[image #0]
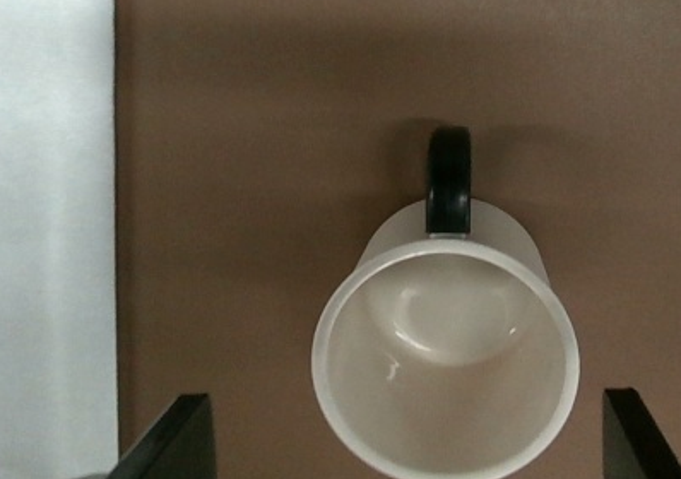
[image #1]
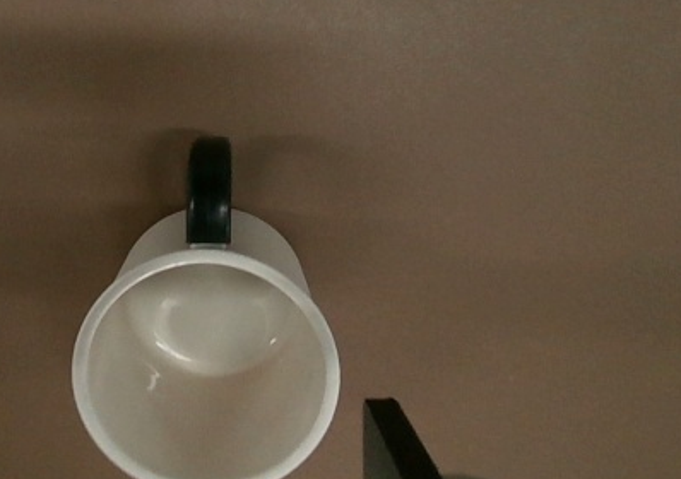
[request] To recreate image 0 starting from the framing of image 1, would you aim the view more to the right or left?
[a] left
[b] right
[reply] [a]
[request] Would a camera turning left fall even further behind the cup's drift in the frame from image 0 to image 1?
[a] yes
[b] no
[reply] [b]
